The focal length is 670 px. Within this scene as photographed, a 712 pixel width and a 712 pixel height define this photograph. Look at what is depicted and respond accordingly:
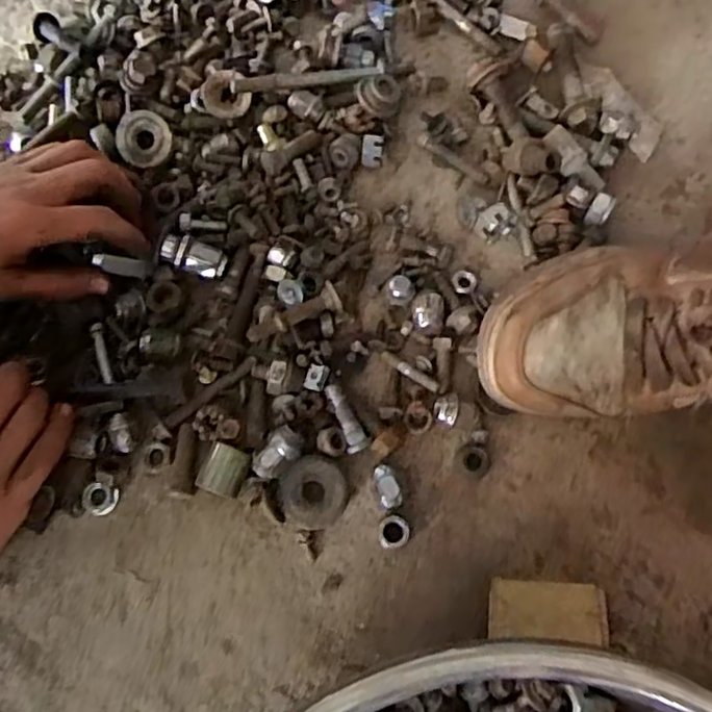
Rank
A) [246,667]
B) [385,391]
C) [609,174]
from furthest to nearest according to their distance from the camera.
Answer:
[609,174]
[385,391]
[246,667]

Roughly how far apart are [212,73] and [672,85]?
0.343 meters

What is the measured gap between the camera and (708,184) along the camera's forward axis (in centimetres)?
48.1

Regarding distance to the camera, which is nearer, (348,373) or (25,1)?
(348,373)

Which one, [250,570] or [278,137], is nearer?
[250,570]

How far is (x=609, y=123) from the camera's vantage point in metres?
0.478

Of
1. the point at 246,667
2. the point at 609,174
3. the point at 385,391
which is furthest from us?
the point at 609,174

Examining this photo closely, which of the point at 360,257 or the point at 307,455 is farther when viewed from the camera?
the point at 360,257

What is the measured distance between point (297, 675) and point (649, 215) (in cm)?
38.6

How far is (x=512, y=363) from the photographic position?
1.296 feet

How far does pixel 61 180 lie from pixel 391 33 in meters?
0.277

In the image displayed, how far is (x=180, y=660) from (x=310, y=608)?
8.1cm

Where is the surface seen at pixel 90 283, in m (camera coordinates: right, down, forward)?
(-0.169, -0.046, 0.425)

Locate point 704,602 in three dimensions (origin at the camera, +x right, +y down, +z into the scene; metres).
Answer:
(0.216, 0.153, 0.415)

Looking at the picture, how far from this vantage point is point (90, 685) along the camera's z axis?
38.9 centimetres

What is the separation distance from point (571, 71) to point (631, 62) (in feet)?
0.161

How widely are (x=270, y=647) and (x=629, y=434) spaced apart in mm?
265

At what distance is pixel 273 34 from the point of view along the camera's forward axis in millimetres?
508

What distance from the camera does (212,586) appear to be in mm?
405

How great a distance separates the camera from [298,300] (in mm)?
436

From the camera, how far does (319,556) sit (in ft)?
1.373

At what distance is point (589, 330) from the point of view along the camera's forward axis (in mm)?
397

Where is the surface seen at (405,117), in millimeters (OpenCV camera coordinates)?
(36, -176, 492)
